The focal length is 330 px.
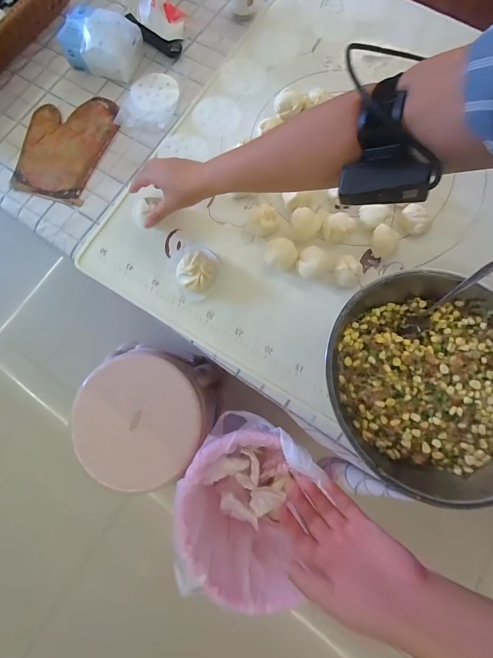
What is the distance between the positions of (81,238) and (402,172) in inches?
17.95

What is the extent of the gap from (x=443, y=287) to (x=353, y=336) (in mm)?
135

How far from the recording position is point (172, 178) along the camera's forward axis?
402 mm

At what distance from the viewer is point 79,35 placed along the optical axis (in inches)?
18.24

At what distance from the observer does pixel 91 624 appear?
1061mm

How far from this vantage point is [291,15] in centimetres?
56.3

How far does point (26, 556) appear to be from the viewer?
1.099m

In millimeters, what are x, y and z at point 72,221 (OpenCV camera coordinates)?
(-289, -180, 490)

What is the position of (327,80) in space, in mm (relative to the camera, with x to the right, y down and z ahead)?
(147, -461, 555)

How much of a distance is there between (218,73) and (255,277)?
0.398m

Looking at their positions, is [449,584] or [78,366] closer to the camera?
[449,584]

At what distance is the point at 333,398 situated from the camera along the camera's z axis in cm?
41.7

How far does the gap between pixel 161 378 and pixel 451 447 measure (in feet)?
1.611

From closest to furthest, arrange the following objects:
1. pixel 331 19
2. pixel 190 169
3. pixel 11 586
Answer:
1. pixel 190 169
2. pixel 331 19
3. pixel 11 586

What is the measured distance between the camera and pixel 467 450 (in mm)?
453

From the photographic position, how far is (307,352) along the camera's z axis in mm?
492

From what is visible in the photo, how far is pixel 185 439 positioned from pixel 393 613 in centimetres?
44.9

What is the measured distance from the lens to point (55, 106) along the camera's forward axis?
0.510m

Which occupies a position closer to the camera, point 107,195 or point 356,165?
point 356,165

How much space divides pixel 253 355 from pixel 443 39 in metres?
0.709

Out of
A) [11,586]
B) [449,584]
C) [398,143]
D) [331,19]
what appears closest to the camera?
[398,143]

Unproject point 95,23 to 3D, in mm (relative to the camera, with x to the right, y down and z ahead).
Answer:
(-255, -514, 456)

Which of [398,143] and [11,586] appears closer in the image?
[398,143]
